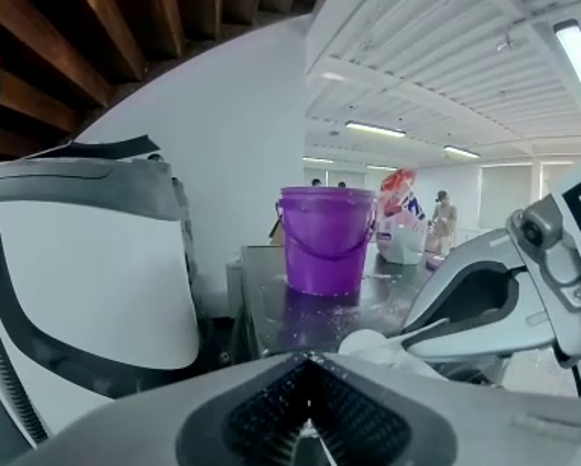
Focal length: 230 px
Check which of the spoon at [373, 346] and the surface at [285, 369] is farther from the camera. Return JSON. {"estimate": "spoon at [373, 346]"}
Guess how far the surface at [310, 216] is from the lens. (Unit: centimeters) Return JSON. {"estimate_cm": 32.8}
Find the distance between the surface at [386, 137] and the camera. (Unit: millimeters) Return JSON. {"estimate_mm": 3963}
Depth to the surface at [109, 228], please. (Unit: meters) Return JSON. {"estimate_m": 0.281}
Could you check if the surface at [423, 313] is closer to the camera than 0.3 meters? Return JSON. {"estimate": true}
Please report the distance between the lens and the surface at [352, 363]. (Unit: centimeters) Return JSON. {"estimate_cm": 9.2}
